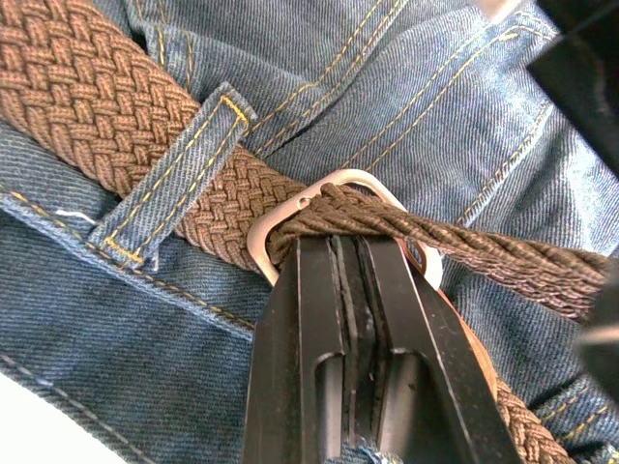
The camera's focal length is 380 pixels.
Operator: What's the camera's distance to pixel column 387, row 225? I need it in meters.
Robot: Its depth is about 0.080 metres.
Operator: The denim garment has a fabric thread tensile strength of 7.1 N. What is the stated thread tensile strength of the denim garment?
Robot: 7.1 N
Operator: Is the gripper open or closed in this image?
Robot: The gripper's dark jaws appear to be closed or nearly closed.
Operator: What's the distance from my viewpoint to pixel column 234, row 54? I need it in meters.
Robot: Roughly 0.114 metres.
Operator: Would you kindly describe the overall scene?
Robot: The photograph is a close view of blue denim clothing with contrasting yellow-brown stitching. A brown braided belt passes through a denim belt loop and meets a pale, shiny metal loop, around which a brown cord is wrapped. Dark gripper jaws extend from the bottom of the view towards the metal loop.
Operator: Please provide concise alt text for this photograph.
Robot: A dark gripper reaches towards a brown braided belt and its metal loop on a pair of blue denim jeans.
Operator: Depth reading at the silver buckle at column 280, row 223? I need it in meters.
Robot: Somewhere near 0.091 metres.
